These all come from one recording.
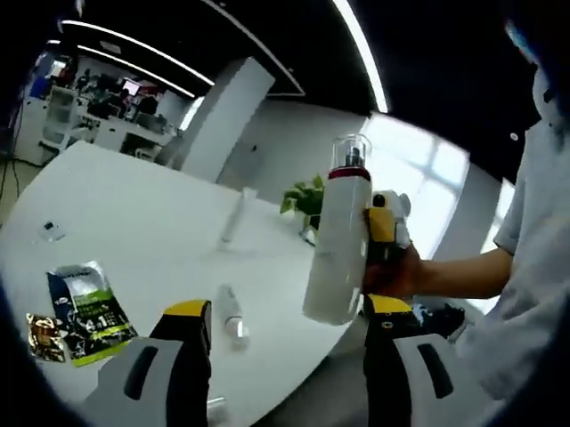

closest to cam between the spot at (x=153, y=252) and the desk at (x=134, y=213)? the spot at (x=153, y=252)
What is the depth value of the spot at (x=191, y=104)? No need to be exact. 4.06m
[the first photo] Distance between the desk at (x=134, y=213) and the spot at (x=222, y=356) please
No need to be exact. 0.41m
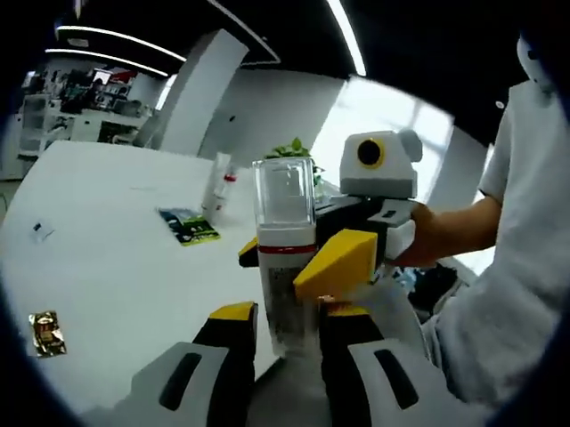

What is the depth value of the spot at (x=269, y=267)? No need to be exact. 0.09m
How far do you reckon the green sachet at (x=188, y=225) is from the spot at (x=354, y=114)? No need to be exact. 2.65m
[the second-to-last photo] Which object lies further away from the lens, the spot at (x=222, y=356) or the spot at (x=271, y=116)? the spot at (x=271, y=116)
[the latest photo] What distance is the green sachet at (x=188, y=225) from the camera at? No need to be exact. 0.41m
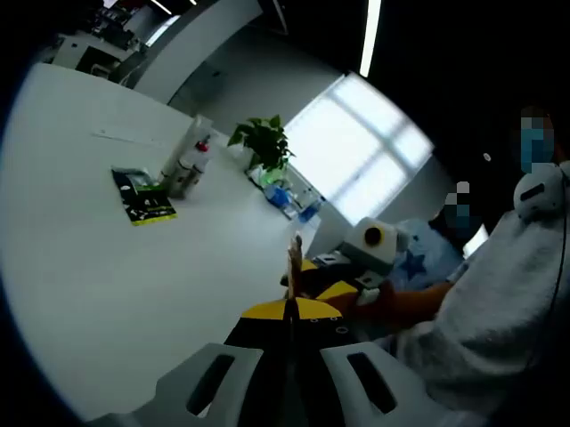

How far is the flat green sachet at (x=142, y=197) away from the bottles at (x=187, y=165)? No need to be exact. 0.12m
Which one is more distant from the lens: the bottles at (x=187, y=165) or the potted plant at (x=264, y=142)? the potted plant
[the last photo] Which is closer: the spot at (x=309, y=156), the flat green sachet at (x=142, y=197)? the flat green sachet at (x=142, y=197)
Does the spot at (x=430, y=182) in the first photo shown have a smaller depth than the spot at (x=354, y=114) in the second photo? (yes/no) yes
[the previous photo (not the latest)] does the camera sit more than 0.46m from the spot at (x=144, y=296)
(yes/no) no
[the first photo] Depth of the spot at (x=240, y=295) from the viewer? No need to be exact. 0.36m
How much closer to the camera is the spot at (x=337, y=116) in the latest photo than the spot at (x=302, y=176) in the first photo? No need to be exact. 0.56m
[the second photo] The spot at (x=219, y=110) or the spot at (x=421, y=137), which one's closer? the spot at (x=421, y=137)
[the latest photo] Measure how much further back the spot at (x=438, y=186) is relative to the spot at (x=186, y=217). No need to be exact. 1.69m
